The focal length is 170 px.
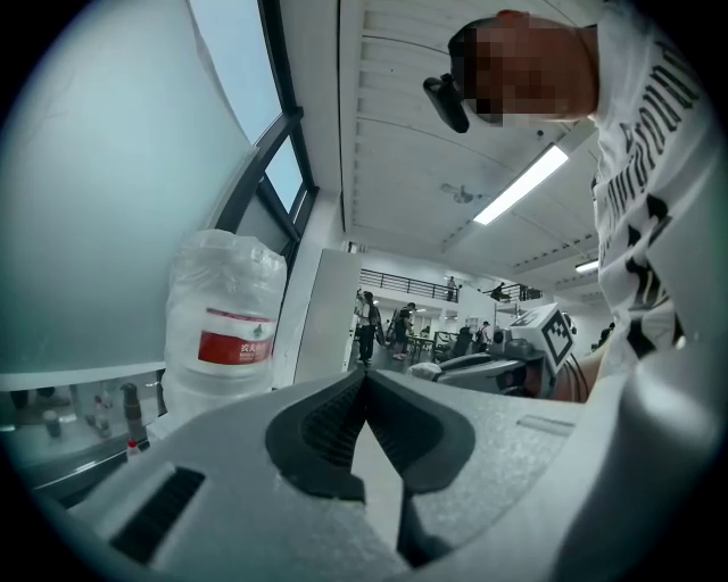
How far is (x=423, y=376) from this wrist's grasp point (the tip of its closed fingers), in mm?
94

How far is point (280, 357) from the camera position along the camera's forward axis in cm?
147.4

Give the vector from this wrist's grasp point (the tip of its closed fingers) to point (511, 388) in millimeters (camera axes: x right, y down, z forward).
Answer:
(151, 54, 25)

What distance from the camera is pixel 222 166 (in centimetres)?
59.3

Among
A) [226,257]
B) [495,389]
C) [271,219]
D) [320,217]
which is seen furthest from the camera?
[320,217]

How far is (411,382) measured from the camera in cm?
8.8

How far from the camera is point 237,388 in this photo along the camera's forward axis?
0.926ft

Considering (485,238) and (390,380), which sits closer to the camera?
(390,380)

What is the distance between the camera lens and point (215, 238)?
0.26 meters

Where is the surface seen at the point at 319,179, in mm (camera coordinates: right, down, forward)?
(-514, -1262, 1736)

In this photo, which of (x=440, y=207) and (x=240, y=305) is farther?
(x=440, y=207)

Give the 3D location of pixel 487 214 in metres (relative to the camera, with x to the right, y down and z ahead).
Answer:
(1.389, -0.842, 1.596)

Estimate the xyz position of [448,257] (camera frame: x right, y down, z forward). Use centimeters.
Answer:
(176.9, -65.7, 333.7)

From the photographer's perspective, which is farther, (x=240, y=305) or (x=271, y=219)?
(x=271, y=219)

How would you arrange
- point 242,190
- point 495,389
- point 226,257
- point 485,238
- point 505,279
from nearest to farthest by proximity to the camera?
point 495,389, point 226,257, point 242,190, point 485,238, point 505,279

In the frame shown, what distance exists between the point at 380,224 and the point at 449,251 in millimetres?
1528

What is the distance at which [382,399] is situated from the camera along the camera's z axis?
0.09m

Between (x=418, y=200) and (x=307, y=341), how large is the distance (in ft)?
7.39

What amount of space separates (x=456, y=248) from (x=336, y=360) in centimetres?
305.9

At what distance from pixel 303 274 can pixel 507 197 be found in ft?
7.13

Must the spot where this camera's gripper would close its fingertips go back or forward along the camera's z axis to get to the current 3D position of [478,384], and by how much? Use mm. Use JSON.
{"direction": "forward", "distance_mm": 36}

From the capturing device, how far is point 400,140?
1.35 metres

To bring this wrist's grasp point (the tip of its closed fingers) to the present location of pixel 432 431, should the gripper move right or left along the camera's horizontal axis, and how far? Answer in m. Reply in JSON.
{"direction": "right", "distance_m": 0.018}

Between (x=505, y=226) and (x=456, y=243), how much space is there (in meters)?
0.87

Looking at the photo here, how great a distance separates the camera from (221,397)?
25.3 centimetres

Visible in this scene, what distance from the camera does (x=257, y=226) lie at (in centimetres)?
108.9

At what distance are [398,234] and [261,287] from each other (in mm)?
3205
